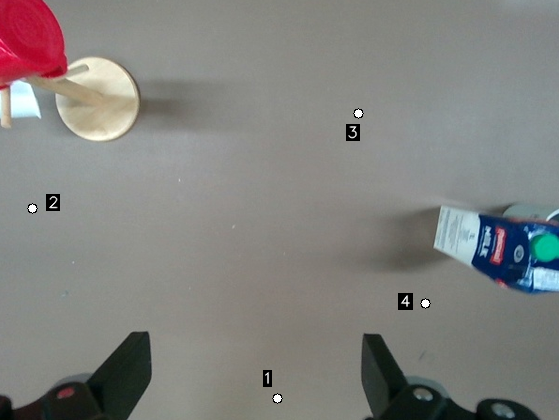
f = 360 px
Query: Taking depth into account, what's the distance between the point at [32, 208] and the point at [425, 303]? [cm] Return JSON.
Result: {"value_cm": 67.5}
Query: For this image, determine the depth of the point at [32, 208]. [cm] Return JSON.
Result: {"value_cm": 58.7}
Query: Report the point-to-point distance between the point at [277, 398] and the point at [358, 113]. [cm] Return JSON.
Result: {"value_cm": 50.9}
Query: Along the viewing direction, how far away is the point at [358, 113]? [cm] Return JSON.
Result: {"value_cm": 57.9}
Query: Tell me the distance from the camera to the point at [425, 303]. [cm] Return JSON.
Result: {"value_cm": 62.0}
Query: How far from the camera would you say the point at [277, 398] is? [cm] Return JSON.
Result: {"value_cm": 63.7}
